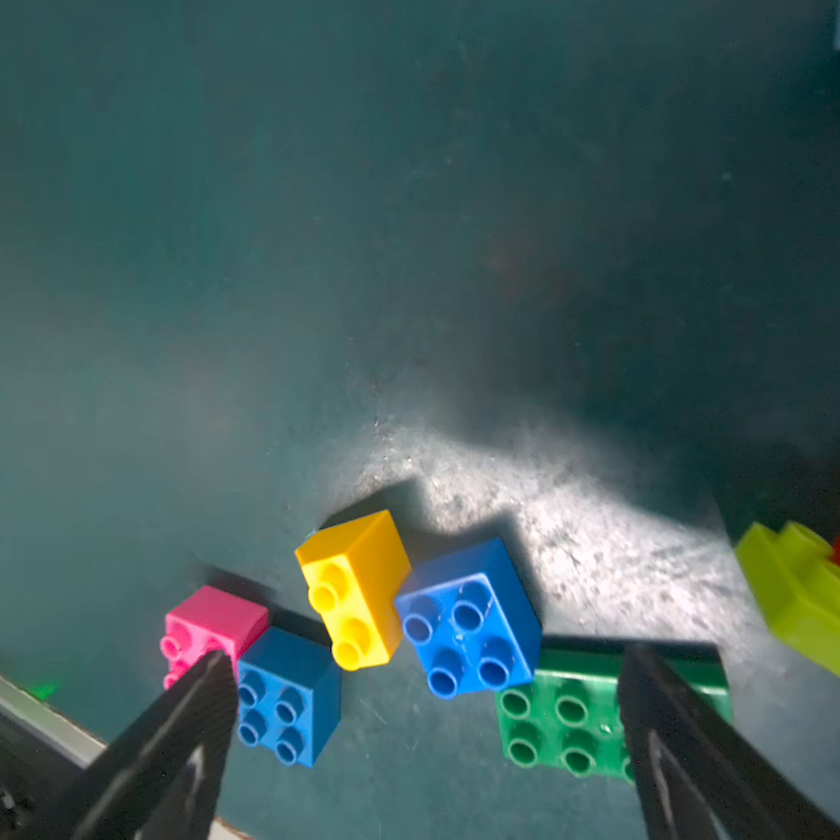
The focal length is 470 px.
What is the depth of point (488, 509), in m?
0.145
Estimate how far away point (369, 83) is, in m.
0.130
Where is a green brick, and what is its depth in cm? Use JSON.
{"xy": [562, 727], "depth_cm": 14.0}
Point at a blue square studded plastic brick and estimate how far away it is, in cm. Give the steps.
Position in the image: (464, 607)
Opposite edges: (414, 645), (530, 603)
Size in pixels = √((530 − 414)² + (645 − 603)²) = 123 px
Real size ≈ 3.6 cm
Depth = focal length × real size / size in pixels = 470 × 3.6 / 123 = 13.8 cm
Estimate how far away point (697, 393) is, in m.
0.118
